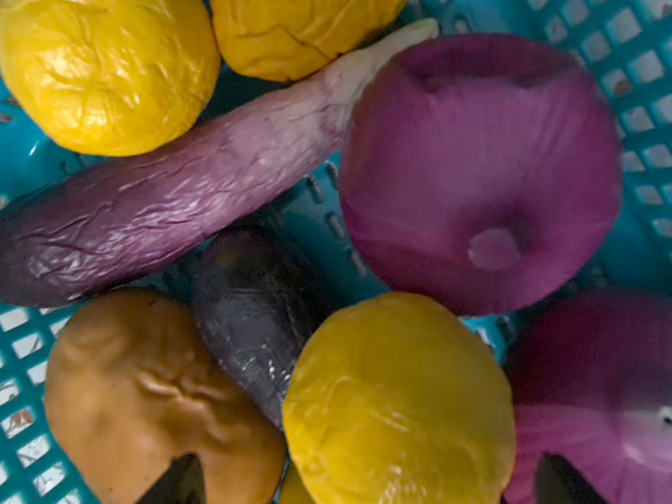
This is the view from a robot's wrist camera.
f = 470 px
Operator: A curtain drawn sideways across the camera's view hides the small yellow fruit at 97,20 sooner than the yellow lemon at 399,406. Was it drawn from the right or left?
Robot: left
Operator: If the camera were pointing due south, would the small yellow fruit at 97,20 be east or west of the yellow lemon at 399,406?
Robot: east
